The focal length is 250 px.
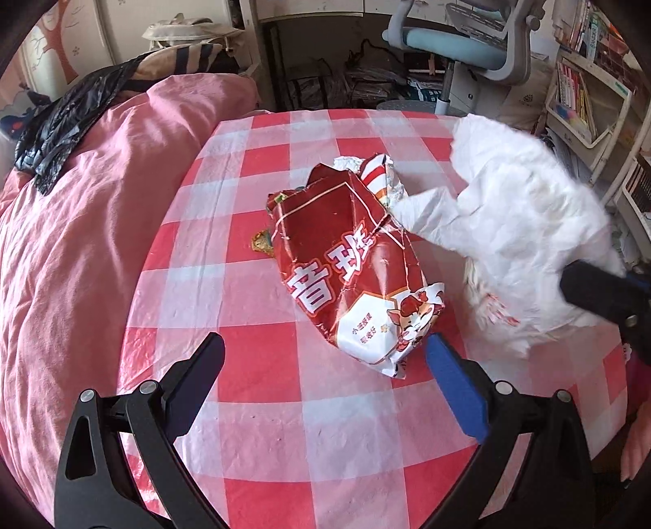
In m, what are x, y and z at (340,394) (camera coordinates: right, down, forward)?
(0.010, 0.080, 0.140)

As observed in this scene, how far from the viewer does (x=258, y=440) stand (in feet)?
0.408

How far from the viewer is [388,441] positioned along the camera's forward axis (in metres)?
0.121

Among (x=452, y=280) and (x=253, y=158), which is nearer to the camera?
(x=452, y=280)

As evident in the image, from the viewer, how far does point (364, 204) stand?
0.140 m

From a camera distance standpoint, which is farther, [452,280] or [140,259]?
[140,259]

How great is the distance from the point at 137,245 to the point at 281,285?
0.163 metres

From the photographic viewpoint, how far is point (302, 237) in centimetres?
14.5

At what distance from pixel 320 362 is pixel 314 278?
56 mm

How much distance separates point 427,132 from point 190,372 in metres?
0.367

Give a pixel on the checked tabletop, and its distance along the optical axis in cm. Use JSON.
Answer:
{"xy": [261, 285], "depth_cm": 18.4}

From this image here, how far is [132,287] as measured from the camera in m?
0.184

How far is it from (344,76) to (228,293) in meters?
1.367

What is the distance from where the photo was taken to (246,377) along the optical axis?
0.147 m

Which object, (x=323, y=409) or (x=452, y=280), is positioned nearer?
(x=323, y=409)

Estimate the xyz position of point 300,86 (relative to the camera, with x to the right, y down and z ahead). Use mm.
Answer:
(-121, -910, 1047)

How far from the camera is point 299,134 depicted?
0.958 feet

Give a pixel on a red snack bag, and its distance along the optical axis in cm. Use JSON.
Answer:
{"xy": [350, 261], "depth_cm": 13.9}

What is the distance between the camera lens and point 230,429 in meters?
0.127
